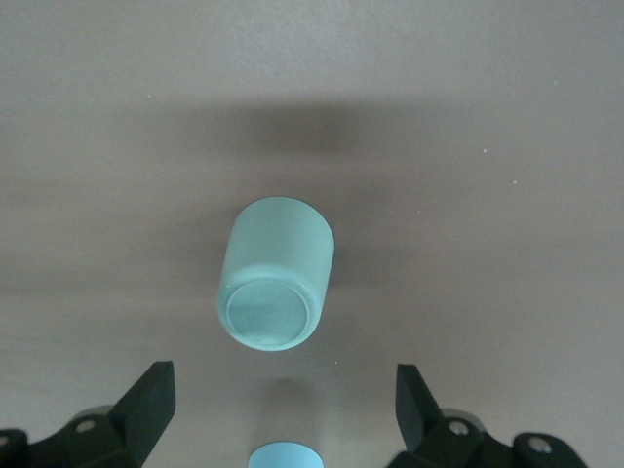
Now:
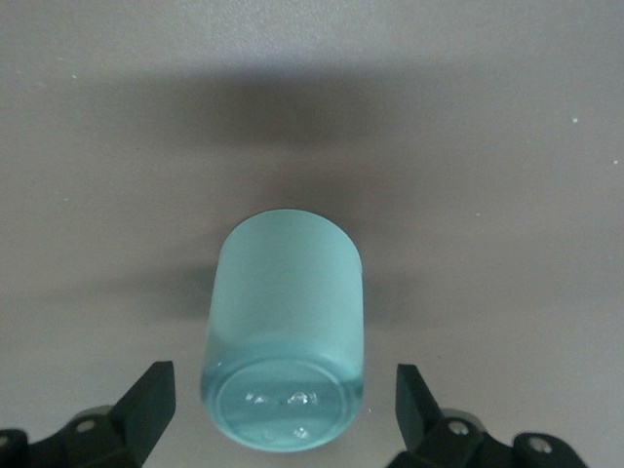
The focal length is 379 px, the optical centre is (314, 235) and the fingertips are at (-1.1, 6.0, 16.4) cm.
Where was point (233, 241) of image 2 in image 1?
[243, 216]
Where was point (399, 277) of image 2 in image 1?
[363, 255]
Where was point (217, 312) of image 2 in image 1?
[229, 255]
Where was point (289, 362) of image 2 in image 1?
[275, 282]
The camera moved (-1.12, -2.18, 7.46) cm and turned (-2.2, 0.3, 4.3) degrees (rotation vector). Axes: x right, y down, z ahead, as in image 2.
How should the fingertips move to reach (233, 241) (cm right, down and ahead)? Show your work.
Match in image 1: (243, 216)
Lens distortion: small
Corrected for the turn = (243, 216) rotated by (2.2, -0.3, -4.3) degrees = (239, 207)
Disparity in y = 207 - 241 = -34 px
Pixels from centre = 207 - 235 = -28 px
Depth = (focal length * move down - pixels from centre * move ahead) / disparity = (379 * (-2.18) - (-28) * 7.46) / (-34) = (-826.22 - (-208.88)) / (-34) = -617.34 / (-34) = 18.2 cm
Right of the camera = (x - centre x) * depth / focal length = (233 - 314) * 18.2 / 379 = -3.9 cm
Down from the camera = (y - centre y) * depth / focal length = (241 - 235) * 18.2 / 379 = 0.3 cm
Offset = (right, down, depth) - fingertips = (-3.9, 0.3, 18.2) - (-1.1, 6.0, 16.4) = (-2.8, -5.7, 1.8) cm
Would the fingertips close on that exact spot? no
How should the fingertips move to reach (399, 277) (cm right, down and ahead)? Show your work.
Match in image 1: (363, 255)
Lens distortion: small
Corrected for the turn = (363, 255) rotated by (2.2, -0.3, -4.3) degrees = (362, 237)
Disparity in y = 237 - 277 = -40 px
Pixels from centre = 237 - 235 = 2 px
Depth = (focal length * move down - pixels from centre * move ahead) / disparity = (379 * (-2.18) - 2 * 7.46) / (-40) = (-826.22 - 14.92) / (-40) = -841.14 / (-40) = 21.0 cm
Right of the camera = (x - centre x) * depth / focal length = (399 - 314) * 21.0 / 379 = 4.7 cm
Down from the camera = (y - centre y) * depth / focal length = (277 - 235) * 21.0 / 379 = 2.3 cm
Offset = (right, down, depth) - fingertips = (4.7, 2.3, 21.0) - (-1.1, 6.0, 16.4) = (5.8, -3.7, 4.6) cm
Would the fingertips close on that exact spot? no
